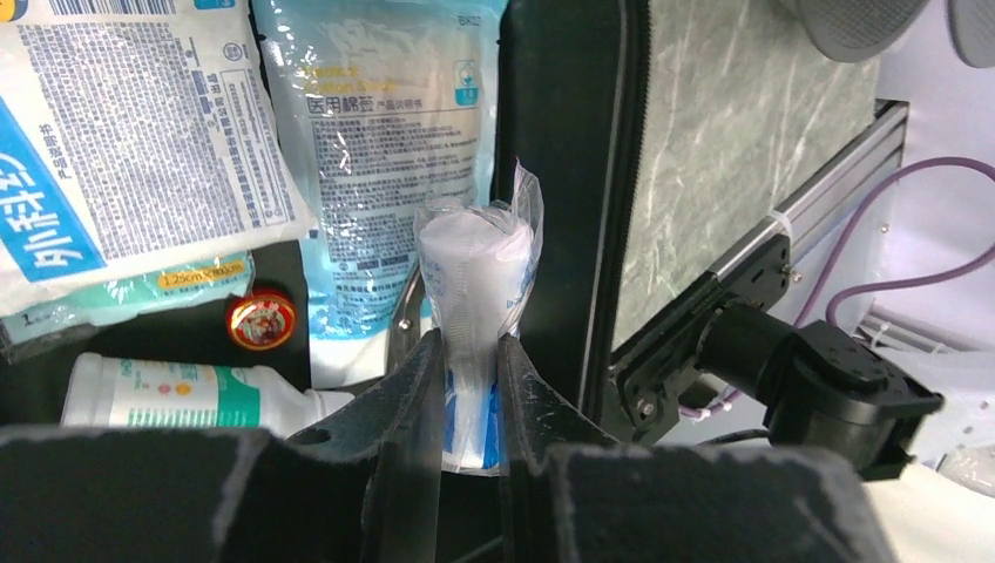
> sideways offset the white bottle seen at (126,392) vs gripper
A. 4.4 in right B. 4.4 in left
B
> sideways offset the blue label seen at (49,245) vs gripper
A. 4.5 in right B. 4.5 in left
B
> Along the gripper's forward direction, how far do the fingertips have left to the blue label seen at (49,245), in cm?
1.1 cm.
